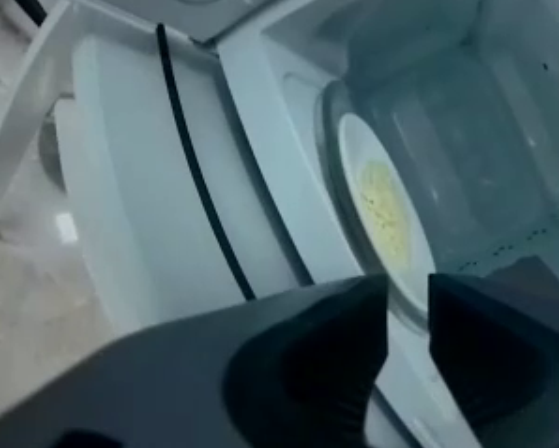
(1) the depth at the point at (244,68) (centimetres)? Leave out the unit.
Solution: 14.0
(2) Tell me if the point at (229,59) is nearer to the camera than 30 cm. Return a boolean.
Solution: True
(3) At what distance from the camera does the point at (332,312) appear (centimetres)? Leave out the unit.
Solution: 7.9
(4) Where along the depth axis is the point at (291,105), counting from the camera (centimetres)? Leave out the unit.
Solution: 14.7
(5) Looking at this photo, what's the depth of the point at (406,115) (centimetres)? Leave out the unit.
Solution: 30.6
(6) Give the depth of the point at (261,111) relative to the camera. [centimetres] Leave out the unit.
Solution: 14.4
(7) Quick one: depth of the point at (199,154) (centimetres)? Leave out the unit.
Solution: 15.9
